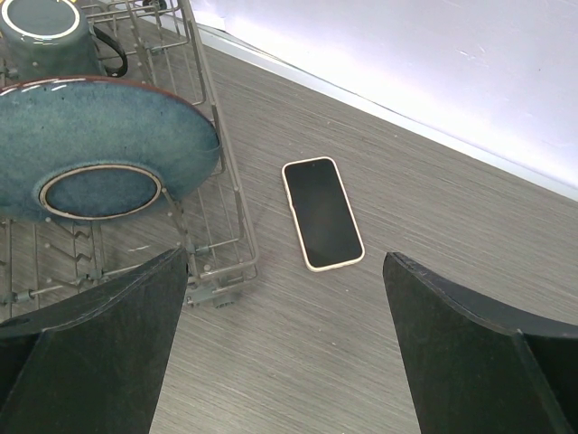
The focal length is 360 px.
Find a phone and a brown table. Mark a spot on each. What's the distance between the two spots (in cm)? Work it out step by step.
Phone: pixel (322, 214), depth ~ 45.6 cm
Brown table: pixel (433, 208), depth ~ 48.3 cm
Difference in the image plane ~ 15.5 cm
Depth difference = 48.3 - 45.6 = 2.7 cm
Straight-line distance = sqrt(difference in the image plane**2 + depth difference**2) = sqrt(15.5**2 + 2.7**2) = 15.7 cm
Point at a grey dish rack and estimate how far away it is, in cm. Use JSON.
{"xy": [227, 193], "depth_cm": 46.1}
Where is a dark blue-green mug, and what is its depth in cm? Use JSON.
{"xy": [45, 37], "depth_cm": 36.5}
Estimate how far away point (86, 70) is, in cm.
42.1
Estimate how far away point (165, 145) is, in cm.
27.6
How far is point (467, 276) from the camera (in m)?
0.45
